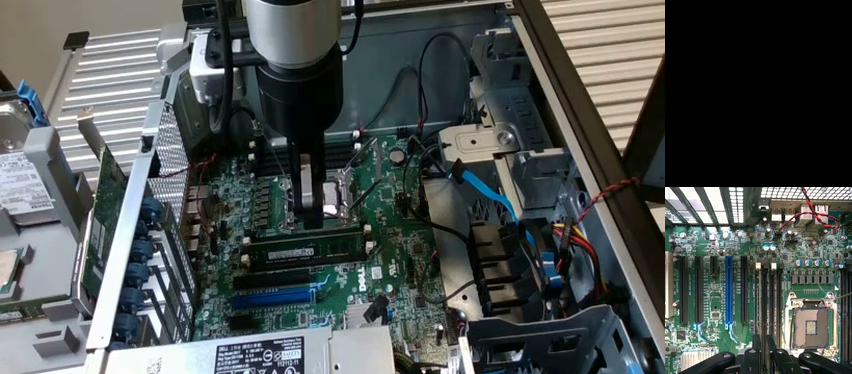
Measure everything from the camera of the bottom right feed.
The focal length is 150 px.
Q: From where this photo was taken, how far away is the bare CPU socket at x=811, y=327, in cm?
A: I'd say 22.1 centimetres.
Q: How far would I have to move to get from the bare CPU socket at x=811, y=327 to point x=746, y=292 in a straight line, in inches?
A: It's about 4.2 inches.
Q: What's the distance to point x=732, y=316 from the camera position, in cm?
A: Maybe 21.1 centimetres.
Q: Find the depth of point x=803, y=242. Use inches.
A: It's about 8.8 inches away.
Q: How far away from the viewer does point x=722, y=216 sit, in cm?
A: Its depth is about 18.5 centimetres.
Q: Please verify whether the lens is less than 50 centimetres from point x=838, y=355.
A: yes
